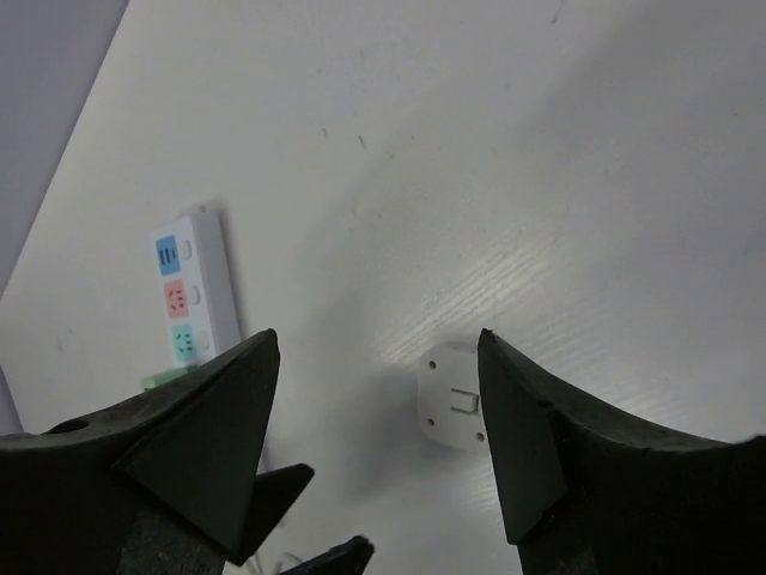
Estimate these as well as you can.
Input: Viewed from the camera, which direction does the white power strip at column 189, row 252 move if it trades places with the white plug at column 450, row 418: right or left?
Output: right
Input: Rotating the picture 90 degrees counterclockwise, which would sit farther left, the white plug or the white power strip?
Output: the white power strip
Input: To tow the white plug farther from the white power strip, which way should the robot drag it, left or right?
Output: right
